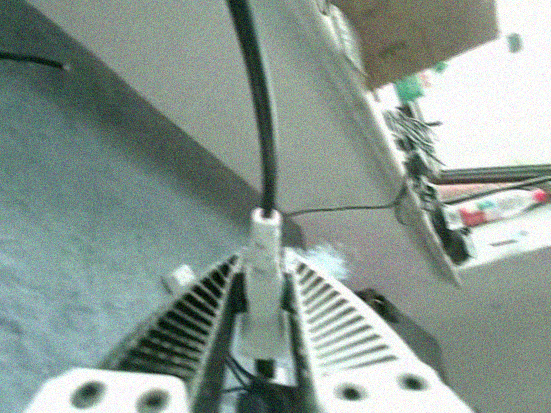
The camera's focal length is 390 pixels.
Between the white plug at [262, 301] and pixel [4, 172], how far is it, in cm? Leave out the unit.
31.6
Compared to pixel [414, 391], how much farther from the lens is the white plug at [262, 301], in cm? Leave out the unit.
5.4
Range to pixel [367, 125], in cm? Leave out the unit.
59.9
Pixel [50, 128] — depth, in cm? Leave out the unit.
38.9
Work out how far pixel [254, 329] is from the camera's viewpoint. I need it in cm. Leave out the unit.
13.1
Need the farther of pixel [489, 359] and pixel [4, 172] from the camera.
pixel [489, 359]
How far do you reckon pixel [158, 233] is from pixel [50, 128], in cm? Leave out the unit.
15.6
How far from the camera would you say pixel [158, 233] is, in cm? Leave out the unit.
46.4
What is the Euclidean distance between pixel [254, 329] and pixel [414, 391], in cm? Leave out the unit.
6.7
